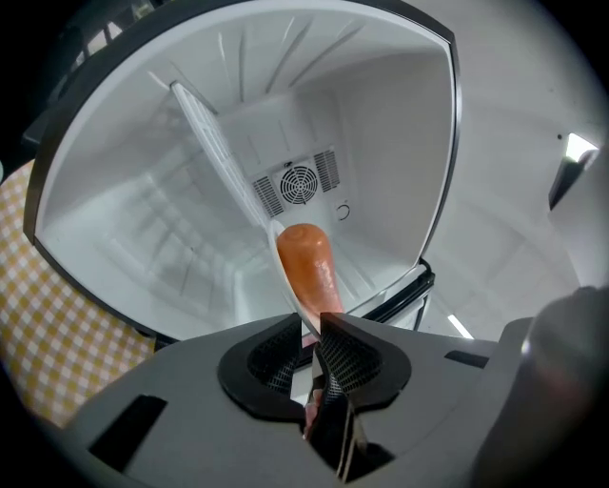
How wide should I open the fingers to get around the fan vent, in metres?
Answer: 0.084 meters
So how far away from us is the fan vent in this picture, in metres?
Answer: 0.283 meters
